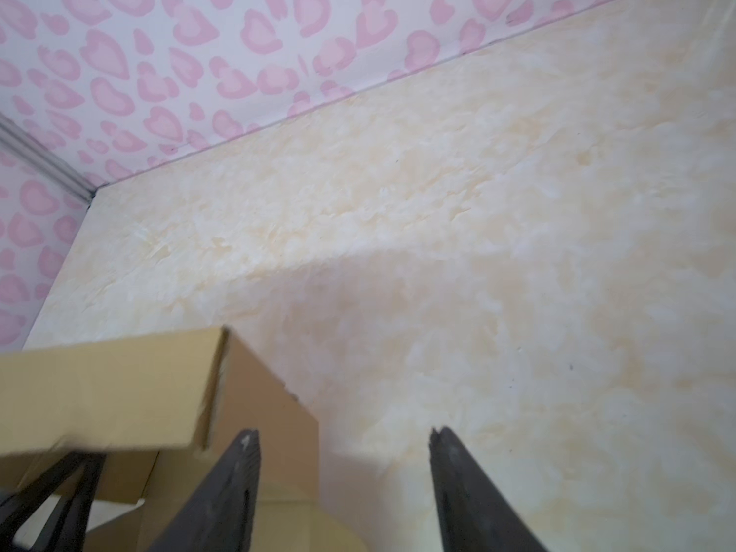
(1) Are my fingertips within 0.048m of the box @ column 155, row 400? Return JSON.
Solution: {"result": false}
